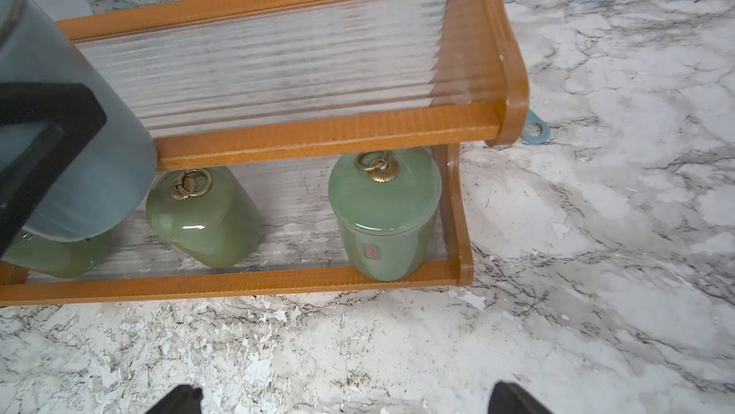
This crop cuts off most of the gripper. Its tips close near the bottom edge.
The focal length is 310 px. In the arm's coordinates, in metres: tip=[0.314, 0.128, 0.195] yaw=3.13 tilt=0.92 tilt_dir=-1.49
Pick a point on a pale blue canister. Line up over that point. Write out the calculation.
Pale blue canister: at (98, 179)
Where the gripper would land: (364, 396)
Error right in the image ~ -0.112 m
Error up in the image ~ 0.084 m
Image right, in the arm's axes = (cos(yaw), sin(yaw)) = (cos(3.13), sin(3.13)) = (-1.000, 0.012)
Image up, in the arm's axes = (-sin(yaw), cos(yaw)) = (-0.012, -1.000)
Move = error right * image right + error up * image up = -0.112 * (-1.000, 0.012) + 0.084 * (-0.012, -1.000) = (0.111, -0.085) m
Goal = tip + move = (0.314, 0.128) + (0.111, -0.085) = (0.425, 0.043) m
Length of the move = sqrt(0.111**2 + (-0.085)**2) = 0.140 m
Lined up before moving (within 0.02 m)? 0.140 >= 0.02, so no
